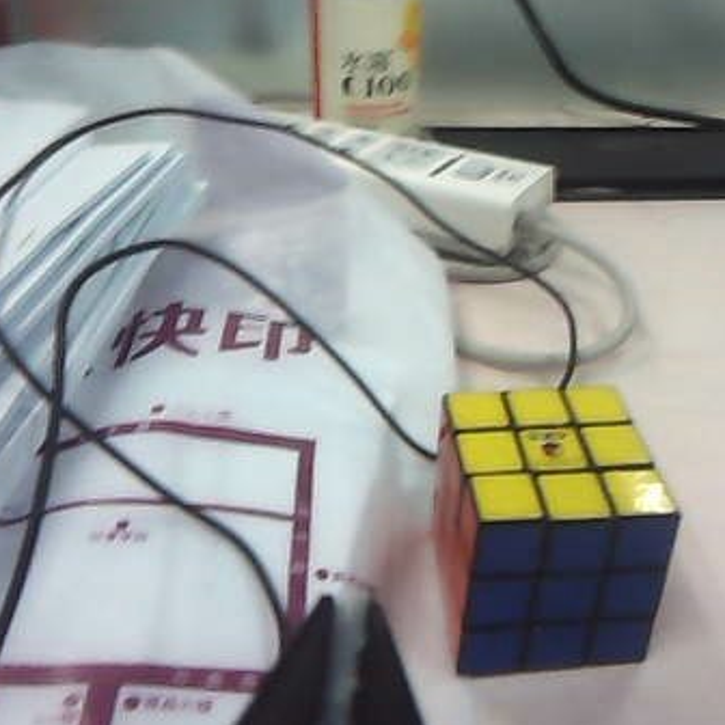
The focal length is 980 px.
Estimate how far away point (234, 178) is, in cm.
45.3
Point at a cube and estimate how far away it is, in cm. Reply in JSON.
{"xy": [557, 516], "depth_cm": 26.1}
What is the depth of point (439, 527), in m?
0.310
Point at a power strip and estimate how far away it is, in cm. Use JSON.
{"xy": [480, 193], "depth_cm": 47.0}
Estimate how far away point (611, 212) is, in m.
0.565
